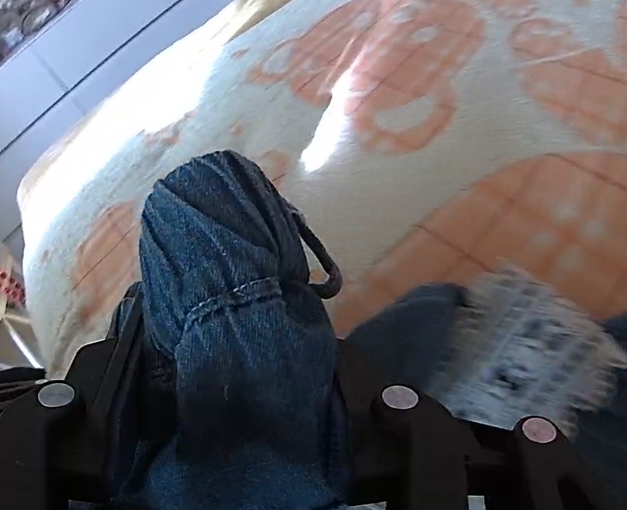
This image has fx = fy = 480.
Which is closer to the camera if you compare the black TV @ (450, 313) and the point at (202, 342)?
This photo doesn't show any black TV.

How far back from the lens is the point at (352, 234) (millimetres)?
It's about 274 millimetres away.

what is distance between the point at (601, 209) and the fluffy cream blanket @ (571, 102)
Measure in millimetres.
Around 84 millimetres, point to point.

